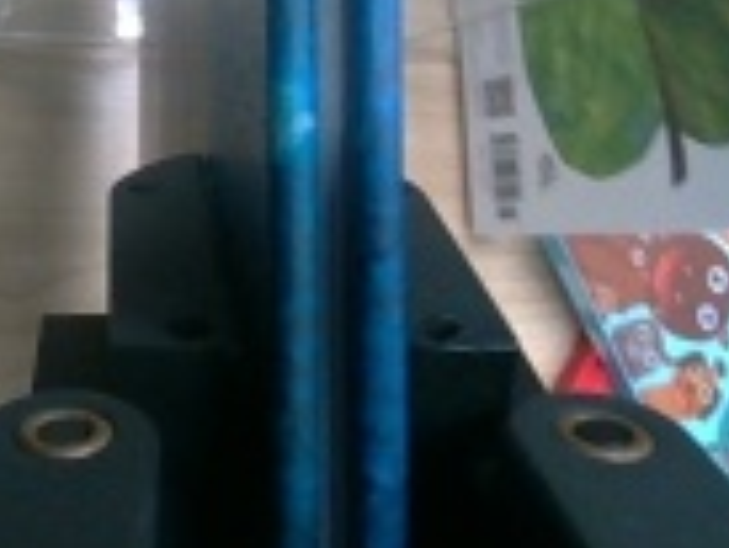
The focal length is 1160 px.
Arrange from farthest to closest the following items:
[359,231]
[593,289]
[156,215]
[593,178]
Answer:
[593,289] > [593,178] > [156,215] > [359,231]

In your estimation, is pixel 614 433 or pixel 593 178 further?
pixel 593 178

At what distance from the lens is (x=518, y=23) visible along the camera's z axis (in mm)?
415

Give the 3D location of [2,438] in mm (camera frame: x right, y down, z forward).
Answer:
(-24, 11, 73)

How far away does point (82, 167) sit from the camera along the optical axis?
36.5 cm

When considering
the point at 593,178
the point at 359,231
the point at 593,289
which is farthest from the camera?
the point at 593,289

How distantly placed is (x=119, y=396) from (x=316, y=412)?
0.015 m

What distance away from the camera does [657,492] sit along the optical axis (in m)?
0.076

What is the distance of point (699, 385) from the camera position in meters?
0.484

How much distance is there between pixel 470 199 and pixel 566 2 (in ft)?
0.281

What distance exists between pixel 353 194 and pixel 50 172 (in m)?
0.301

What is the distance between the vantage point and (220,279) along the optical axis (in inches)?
3.69

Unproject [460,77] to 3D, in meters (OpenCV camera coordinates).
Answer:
(0.034, -0.074, 0.446)

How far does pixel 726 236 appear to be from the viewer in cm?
49.1

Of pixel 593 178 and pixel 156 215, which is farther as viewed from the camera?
pixel 593 178

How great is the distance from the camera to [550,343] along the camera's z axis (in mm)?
471

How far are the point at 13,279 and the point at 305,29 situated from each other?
29.7cm

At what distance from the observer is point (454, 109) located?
0.445 m

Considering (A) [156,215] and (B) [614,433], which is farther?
(A) [156,215]

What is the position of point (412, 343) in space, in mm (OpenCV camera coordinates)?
(3, 5, 82)

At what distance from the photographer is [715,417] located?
489 millimetres

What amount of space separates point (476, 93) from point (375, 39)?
1.197 feet

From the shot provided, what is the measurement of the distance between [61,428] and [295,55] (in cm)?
3.0
